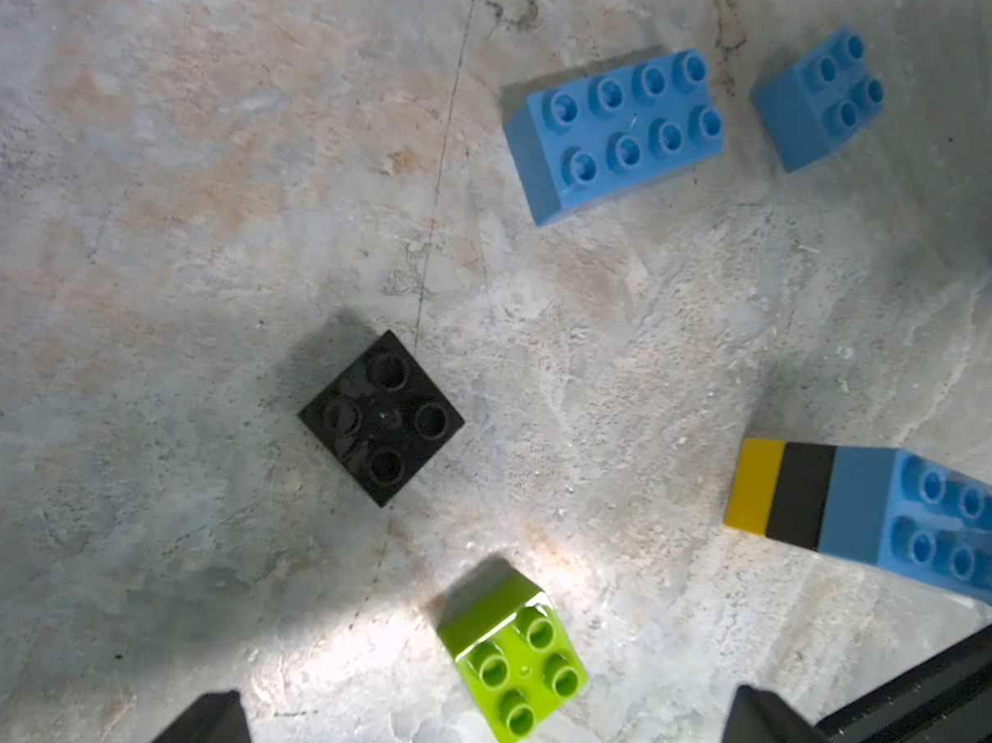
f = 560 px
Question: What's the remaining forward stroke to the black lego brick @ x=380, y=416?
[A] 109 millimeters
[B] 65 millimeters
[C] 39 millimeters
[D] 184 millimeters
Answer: [B] 65 millimeters

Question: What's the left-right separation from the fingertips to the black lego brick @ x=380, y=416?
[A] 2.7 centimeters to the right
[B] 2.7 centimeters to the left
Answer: [B] 2.7 centimeters to the left

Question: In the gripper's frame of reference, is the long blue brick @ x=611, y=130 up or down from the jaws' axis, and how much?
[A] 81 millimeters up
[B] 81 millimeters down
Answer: [A] 81 millimeters up

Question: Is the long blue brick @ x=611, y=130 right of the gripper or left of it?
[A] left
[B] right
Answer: [B] right

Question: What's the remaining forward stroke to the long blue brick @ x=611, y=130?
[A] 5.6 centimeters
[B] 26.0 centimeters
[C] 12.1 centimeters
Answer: [C] 12.1 centimeters

